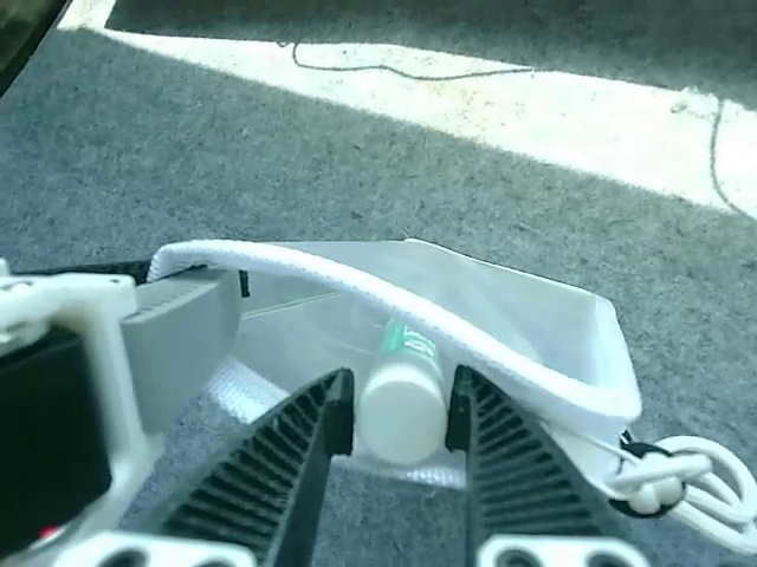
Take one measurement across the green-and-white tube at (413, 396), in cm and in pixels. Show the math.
Physical span ≈ 1.9 cm
Opposite edges: (366, 383), (446, 406)
Span in pixels = √((446 - 366)² + (406 - 383)²) = 83 px
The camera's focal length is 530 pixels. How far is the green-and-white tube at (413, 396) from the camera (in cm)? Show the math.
Depth = focal length · physical span / span in pixels = 530 · 1.9 / 83 = 12.1 cm
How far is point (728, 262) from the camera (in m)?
0.290
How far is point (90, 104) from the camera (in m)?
0.491
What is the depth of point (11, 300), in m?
0.079
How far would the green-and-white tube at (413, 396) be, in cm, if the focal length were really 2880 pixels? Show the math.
Depth = focal length · physical span / span in pixels = 2880 · 1.9 / 83 = 65.9 cm
